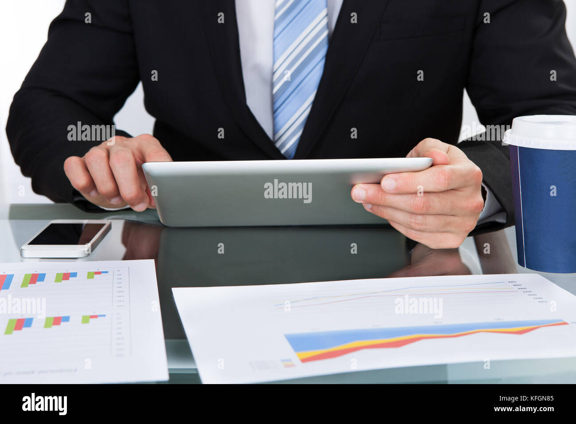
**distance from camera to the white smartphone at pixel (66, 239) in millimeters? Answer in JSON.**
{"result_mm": 642}

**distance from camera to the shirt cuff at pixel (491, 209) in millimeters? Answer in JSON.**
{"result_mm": 686}

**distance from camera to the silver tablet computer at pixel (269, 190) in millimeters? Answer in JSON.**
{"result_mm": 627}

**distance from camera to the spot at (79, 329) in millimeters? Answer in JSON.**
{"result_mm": 479}

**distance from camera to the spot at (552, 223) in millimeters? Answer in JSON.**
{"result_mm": 587}

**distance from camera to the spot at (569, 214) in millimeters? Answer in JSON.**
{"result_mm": 581}

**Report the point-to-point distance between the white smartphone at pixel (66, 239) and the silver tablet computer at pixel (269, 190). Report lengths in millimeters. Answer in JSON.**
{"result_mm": 171}

